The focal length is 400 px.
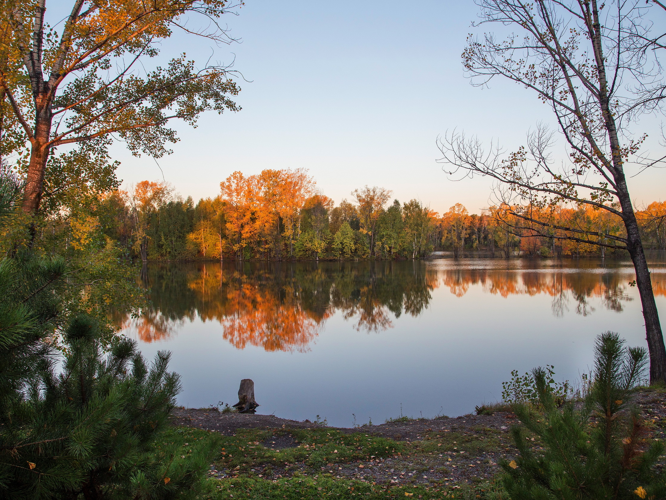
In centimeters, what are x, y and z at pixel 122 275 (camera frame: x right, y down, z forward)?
(-509, 61, 974)

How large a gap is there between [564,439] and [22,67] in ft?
31.4

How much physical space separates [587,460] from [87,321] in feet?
9.31

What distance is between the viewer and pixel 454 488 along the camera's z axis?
4.60 metres

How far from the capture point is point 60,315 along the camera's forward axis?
2.20 metres

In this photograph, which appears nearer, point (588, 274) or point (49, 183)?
point (49, 183)

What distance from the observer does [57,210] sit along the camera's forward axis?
9.58 meters

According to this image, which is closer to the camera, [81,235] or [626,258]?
[81,235]

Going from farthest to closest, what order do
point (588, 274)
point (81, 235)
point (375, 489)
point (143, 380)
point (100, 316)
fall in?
point (588, 274) → point (81, 235) → point (100, 316) → point (375, 489) → point (143, 380)

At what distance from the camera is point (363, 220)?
221 ft

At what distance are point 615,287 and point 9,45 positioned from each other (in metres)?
33.1

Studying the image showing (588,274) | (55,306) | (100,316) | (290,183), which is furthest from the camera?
(290,183)

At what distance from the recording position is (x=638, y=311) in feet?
64.5

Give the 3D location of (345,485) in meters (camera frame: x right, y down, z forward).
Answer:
(0.15, 2.84, 4.78)

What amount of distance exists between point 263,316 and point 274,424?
1373cm

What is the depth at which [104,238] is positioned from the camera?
10.7 m

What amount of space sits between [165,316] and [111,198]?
37.2ft

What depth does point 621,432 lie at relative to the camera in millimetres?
1954

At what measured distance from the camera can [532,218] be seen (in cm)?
932

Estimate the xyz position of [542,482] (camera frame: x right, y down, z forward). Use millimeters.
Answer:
(1158, 1287, 2164)

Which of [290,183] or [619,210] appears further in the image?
[290,183]

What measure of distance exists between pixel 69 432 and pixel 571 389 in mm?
8260

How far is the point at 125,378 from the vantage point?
8.40 ft
